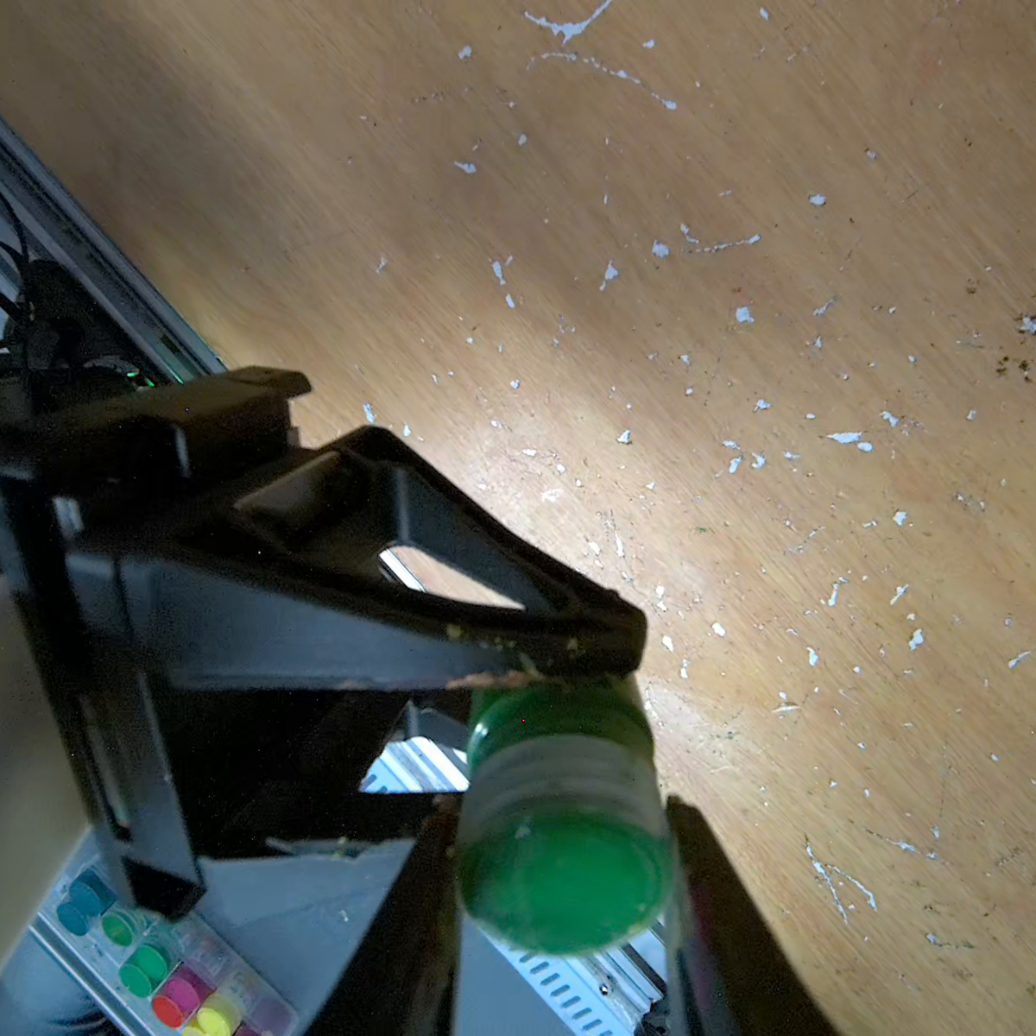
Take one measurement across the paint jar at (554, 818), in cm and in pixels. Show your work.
Physical size: about 2.9 cm
Edges: (459, 830), (663, 806)
Apparent size = sqrt((663 - 459)^2 + (830 - 806)^2) = 205 px
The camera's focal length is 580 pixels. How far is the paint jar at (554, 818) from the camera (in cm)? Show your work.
Distance = focal length * physical size / apparent size = 580 * 2.9 / 205 = 8.2 cm
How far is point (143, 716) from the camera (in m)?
0.10
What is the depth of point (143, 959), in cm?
46.3
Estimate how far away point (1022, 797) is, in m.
0.30
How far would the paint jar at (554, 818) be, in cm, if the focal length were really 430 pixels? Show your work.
Distance = focal length * physical size / apparent size = 430 * 2.9 / 205 = 6.1 cm
